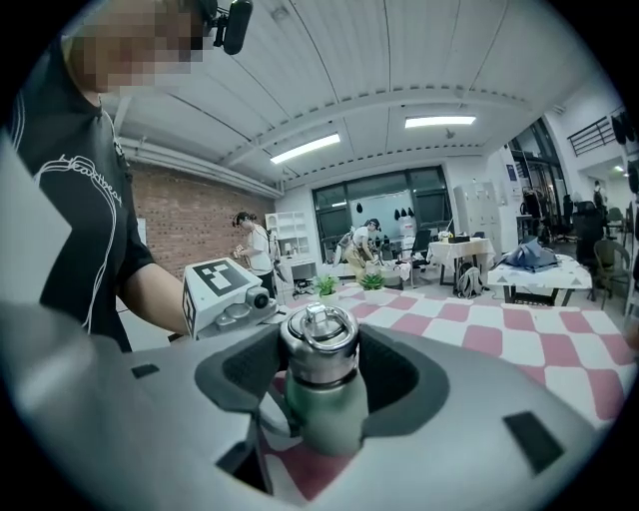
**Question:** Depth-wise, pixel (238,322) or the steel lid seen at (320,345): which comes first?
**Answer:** steel lid seen at (320,345)

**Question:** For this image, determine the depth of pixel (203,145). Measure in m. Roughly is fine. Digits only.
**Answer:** 1.7

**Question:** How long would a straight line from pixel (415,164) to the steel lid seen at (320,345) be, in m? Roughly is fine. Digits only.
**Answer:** 4.2

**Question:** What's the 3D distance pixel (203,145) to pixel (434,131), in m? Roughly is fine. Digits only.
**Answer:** 4.1

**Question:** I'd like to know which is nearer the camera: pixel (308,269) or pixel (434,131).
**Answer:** pixel (434,131)

